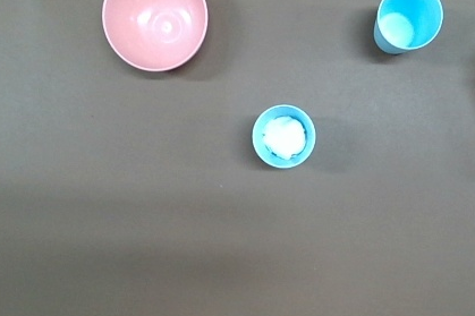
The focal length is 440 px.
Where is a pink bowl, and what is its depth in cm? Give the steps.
Location: (155, 6)
Opposite edges: (102, 15), (206, 15)
Size in the image = 206 − 102 = 104 px
Actual size ≈ 13.1 cm
Distance = focal length × actual size / size in the image = 440 × 13.1 / 104 = 55.4 cm
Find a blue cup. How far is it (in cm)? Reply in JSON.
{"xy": [409, 17], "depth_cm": 57.4}
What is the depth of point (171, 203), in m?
0.626
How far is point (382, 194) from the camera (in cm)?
61.4
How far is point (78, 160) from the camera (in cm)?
62.4
